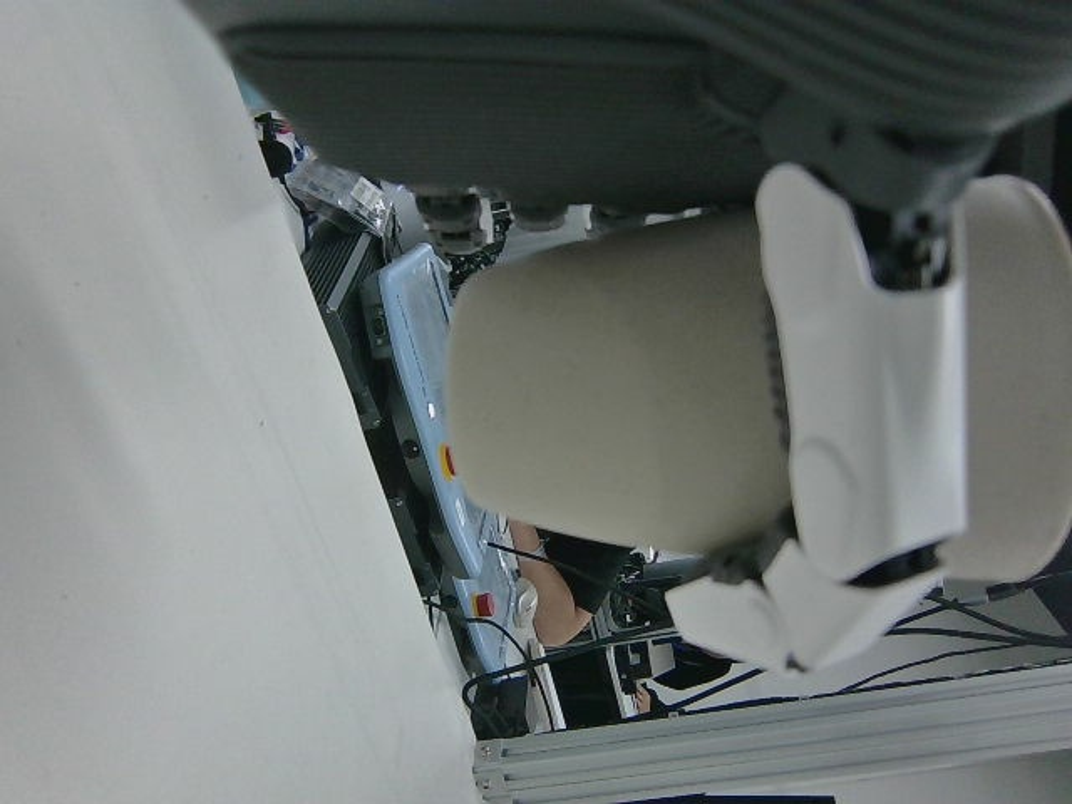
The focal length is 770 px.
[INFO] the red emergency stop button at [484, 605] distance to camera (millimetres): 940
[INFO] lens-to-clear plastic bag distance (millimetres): 717
